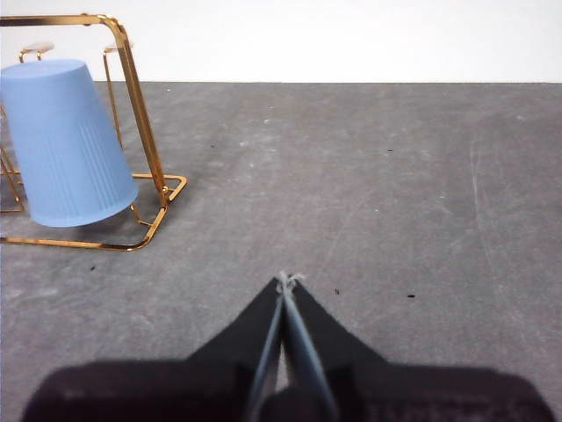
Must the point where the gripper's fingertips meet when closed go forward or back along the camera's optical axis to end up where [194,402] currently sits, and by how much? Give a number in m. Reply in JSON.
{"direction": "back", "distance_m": 0.082}

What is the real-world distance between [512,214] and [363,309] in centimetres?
18.7

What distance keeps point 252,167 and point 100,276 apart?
0.679 feet

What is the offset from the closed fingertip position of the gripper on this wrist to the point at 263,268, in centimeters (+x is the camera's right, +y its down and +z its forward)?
(-1.9, 2.1, 18.1)

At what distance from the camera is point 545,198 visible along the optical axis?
0.38 m

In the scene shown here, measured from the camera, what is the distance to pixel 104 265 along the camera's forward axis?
1.063 ft

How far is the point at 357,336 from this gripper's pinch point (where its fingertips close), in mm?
143

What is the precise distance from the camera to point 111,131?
0.31 m

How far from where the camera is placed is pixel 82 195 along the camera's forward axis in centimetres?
29.4

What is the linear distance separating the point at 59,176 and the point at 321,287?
0.673ft

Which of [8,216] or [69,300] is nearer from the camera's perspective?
[69,300]

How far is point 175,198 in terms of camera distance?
0.41m

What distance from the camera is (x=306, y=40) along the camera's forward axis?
2.285 ft

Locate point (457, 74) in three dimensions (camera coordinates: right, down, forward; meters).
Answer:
(0.298, -0.238, 0.699)

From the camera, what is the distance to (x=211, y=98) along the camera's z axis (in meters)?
0.67

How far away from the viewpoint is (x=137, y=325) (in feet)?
0.89

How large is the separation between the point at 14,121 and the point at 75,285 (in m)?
0.12

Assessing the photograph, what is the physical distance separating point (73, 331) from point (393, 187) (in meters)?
0.31

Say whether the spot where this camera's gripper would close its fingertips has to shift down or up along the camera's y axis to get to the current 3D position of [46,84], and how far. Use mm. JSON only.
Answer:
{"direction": "up", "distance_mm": 107}

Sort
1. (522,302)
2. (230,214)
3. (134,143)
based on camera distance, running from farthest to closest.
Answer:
(134,143) > (230,214) > (522,302)

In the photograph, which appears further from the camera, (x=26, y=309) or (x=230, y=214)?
(x=230, y=214)

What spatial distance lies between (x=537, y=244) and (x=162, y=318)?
0.30 meters

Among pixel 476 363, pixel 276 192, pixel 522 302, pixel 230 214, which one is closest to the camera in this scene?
pixel 476 363

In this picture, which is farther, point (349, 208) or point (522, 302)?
point (349, 208)

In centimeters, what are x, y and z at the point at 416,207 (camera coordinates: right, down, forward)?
(12.3, -0.3, 37.8)

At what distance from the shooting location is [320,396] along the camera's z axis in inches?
2.98

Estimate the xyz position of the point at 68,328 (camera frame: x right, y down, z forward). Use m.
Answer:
(-0.149, 0.081, 0.270)
